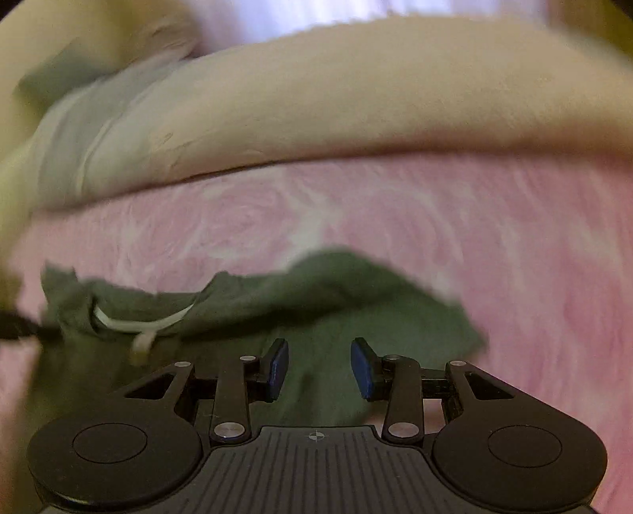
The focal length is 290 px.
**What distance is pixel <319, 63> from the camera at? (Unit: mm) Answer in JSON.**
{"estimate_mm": 353}

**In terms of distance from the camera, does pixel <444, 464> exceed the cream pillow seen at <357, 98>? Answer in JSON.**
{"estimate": false}

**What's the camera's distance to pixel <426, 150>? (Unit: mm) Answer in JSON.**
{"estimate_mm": 317}

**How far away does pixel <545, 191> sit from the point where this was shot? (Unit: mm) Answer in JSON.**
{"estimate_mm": 241}

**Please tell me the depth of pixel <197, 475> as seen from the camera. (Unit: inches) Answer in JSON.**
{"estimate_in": 1.6}

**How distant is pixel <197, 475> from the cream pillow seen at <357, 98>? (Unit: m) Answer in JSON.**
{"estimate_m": 0.359}

